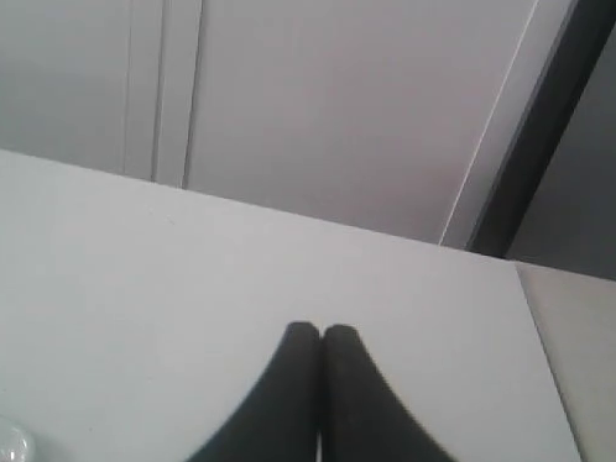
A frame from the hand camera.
The nearer to the camera, of the spot at (292, 129) and the spot at (442, 4), is the spot at (442, 4).
Measured from the camera, the spot at (392, 188) is 44.4 in away.
Relative to the camera, the spot at (111, 135) sits at a depth of 44.9 in.
The picture puts the spot at (271, 50) at a depth of 39.7 in.
From where the picture was taken, the spot at (377, 156) is about 43.0 in away.
The spot at (442, 4) lies at a distance from the spot at (392, 188) of about 13.3 in.
The spot at (377, 156) and the spot at (111, 135) sit about 19.5 in from each other.
